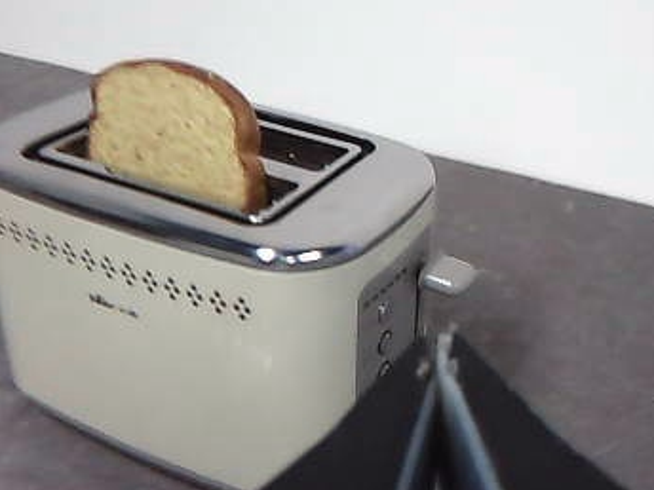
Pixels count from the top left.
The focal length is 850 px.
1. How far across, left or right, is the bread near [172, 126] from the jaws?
5.5 inches left.
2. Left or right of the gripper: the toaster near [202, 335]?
Left.
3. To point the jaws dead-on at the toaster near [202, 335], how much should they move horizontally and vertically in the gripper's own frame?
4.6 inches left / 5.8 inches down.
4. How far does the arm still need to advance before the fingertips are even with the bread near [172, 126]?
12.9 inches.
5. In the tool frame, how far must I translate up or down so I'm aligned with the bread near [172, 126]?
2.3 inches down.
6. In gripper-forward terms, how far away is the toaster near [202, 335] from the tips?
10.4 inches.
